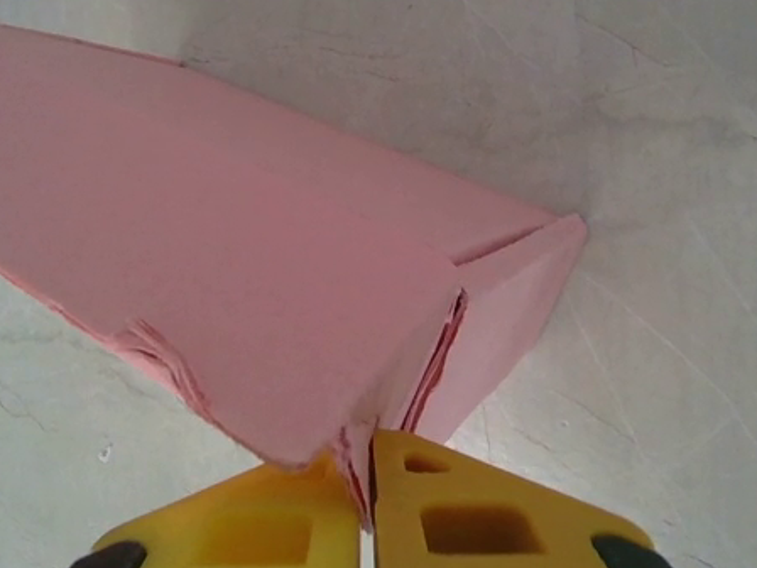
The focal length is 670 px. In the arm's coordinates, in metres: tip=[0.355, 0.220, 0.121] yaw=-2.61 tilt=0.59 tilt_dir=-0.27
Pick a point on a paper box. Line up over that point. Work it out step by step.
Paper box: at (326, 289)
Spot straight below the gripper: (442, 401)
Gap right in the picture ≈ -0.002 m
Gap up in the picture ≈ 0.027 m
Picture right, in the arm's axes = (cos(yaw), sin(yaw)) = (cos(-2.61), sin(-2.61)) = (-0.862, -0.507)
Picture up, in the arm's axes = (-sin(yaw), cos(yaw)) = (0.507, -0.862)
Move = gap right × picture right + gap up × picture up = -0.002 × (-0.862, -0.507) + 0.027 × (0.507, -0.862) = (0.015, -0.022) m
New position = tip + move = (0.355, 0.220) + (0.015, -0.022) = (0.370, 0.198) m
Distance to move = √(0.015² + (-0.022)²) = 0.027 m
Lined up before moving (within 0.02 m)? 0.027 ≥ 0.02, so no
